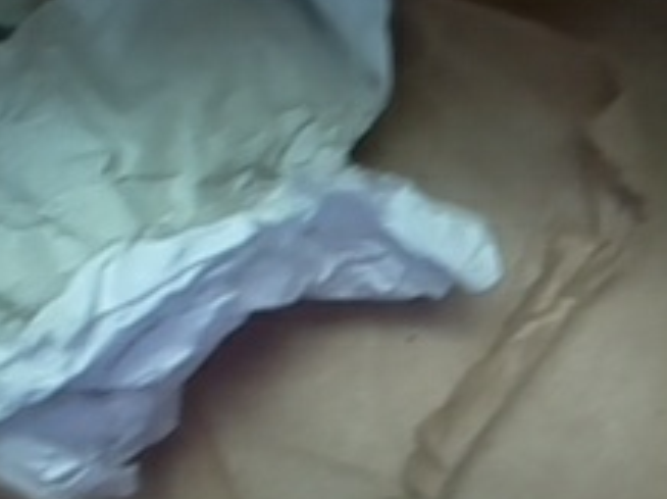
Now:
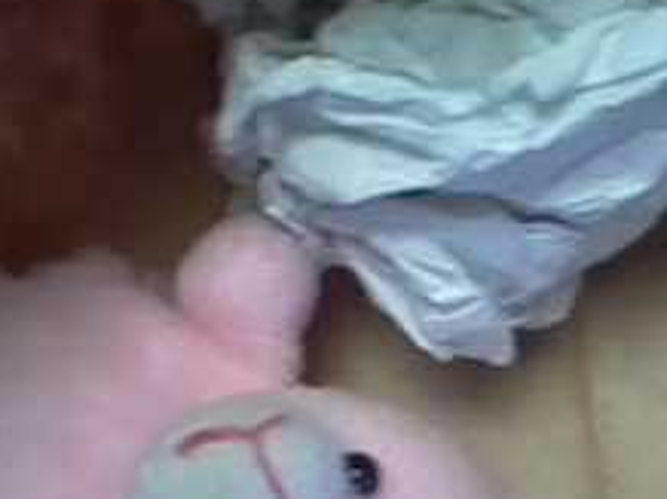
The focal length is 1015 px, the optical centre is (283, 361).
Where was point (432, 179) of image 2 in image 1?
[0, 413]
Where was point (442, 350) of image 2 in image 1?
out of view
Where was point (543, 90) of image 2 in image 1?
[65, 335]
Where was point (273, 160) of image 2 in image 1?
out of view
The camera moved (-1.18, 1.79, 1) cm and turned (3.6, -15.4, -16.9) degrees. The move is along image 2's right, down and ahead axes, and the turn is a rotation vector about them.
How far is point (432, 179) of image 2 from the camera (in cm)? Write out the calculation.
Same point in image 1: (0, 413)
Lens distortion: small
With the camera's turn undone = (0, 413) rotated by (-3.6, 15.4, 16.9) degrees = (264, 431)
Parallax in y = 431 - 179 = 252 px
Pixels from centre = 431 - 361 = 70 px
Depth = (focal length * move down - pixels from centre * move ahead) / parallax = (1015 * 1.79 - 70 * 1) / 252 = (1816.85 - 70) / 252 = 1746.85 / 252 = 6.9 cm
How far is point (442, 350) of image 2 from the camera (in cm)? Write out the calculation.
Same point in image 1: out of view, so can't triangulate
Estimated depth ≈ 8.7 cm
